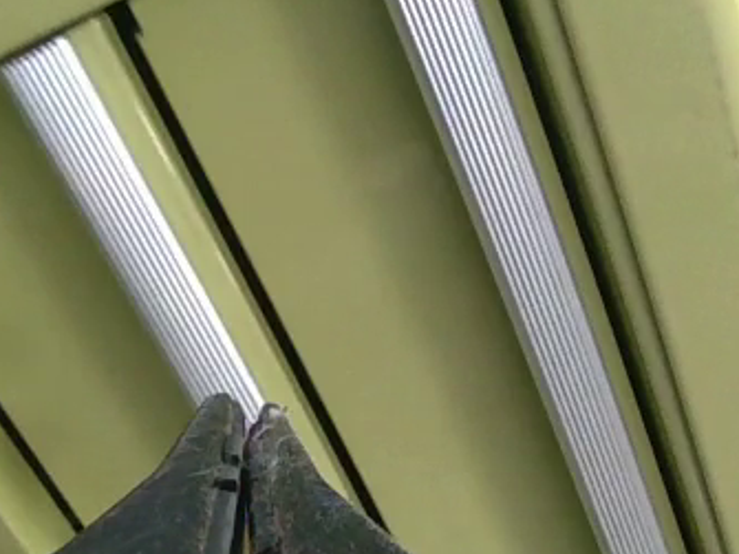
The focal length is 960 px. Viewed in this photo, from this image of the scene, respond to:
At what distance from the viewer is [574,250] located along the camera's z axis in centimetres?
16.3

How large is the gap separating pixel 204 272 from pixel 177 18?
0.043m

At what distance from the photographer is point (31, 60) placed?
14.4 centimetres

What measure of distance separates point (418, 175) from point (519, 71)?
0.95 inches

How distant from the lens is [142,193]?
155 mm

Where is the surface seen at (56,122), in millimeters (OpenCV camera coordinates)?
(-50, -25, 148)

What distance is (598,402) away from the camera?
0.175 m

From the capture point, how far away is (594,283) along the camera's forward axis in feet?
0.545

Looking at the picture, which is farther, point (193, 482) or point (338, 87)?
point (338, 87)

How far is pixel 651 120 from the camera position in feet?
0.486

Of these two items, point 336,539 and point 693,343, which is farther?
point 693,343

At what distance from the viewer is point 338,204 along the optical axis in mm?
164

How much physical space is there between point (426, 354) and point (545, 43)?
0.202ft

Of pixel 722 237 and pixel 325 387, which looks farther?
pixel 325 387

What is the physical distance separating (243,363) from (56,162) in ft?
0.160

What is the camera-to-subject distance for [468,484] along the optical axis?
0.631 feet

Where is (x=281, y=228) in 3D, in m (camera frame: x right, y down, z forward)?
(-0.016, -0.008, 0.165)

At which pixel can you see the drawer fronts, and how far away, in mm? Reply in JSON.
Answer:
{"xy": [268, 188], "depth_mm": 162}
